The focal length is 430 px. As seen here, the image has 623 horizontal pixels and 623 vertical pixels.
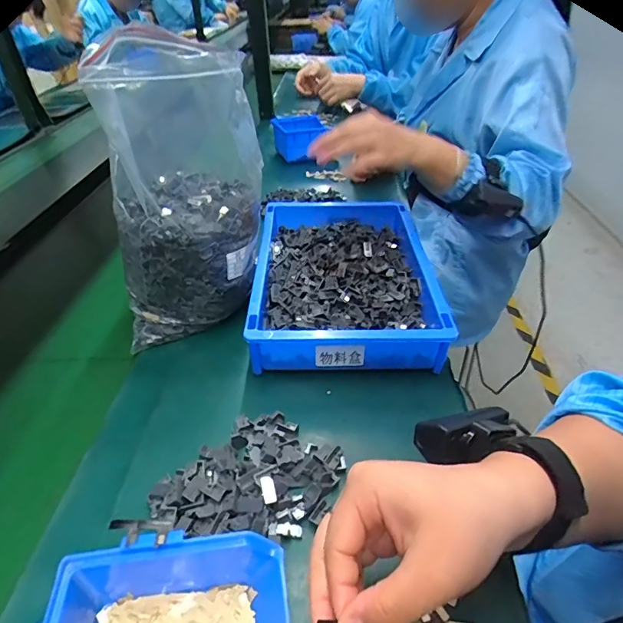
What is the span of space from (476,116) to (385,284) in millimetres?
296

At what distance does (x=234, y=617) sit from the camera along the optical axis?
28.2 centimetres

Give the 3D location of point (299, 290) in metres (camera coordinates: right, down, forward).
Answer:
(-0.014, -0.025, 0.512)

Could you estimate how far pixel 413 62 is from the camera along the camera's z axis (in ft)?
4.140

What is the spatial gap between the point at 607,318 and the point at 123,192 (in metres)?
1.762

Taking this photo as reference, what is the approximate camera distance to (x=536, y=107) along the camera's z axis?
60.3cm

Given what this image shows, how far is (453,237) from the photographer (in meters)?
0.832

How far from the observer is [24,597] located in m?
0.293

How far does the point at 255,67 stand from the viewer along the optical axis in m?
1.160

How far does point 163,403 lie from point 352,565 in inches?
11.07

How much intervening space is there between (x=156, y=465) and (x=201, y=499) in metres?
0.071

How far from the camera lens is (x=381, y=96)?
1.287 metres

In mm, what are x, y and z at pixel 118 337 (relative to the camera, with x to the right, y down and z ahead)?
(-236, 31, 526)

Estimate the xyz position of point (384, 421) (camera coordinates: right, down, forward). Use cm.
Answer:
(7.3, 11.1, 43.2)

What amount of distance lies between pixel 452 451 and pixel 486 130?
1.682ft

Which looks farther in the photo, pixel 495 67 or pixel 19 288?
pixel 19 288

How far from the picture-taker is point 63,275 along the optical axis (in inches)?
30.94

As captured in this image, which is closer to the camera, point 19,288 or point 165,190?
point 165,190

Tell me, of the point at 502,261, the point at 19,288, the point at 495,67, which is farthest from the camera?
the point at 502,261

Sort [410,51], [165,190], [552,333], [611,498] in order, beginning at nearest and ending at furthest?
[611,498]
[165,190]
[410,51]
[552,333]

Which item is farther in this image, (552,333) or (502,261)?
(552,333)

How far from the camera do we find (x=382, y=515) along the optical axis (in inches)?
8.56

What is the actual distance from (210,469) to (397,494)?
20.4cm
